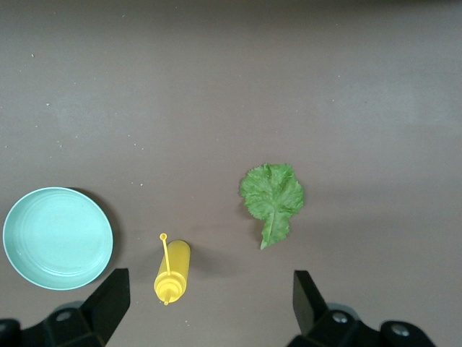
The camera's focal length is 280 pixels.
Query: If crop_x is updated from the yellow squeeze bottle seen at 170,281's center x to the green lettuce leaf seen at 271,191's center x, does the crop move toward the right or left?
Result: right
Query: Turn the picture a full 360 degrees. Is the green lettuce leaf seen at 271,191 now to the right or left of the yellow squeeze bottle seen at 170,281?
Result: right
